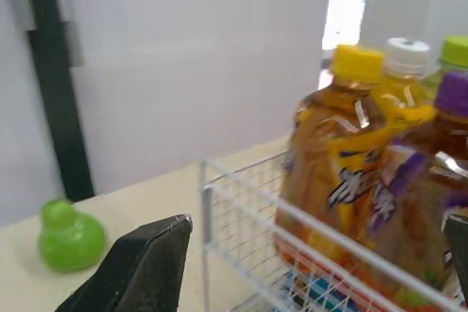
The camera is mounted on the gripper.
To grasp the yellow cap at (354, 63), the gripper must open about 0.018 m.
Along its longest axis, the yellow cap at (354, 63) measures 0.030 m.
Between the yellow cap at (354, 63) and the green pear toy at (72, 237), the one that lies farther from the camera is the green pear toy.
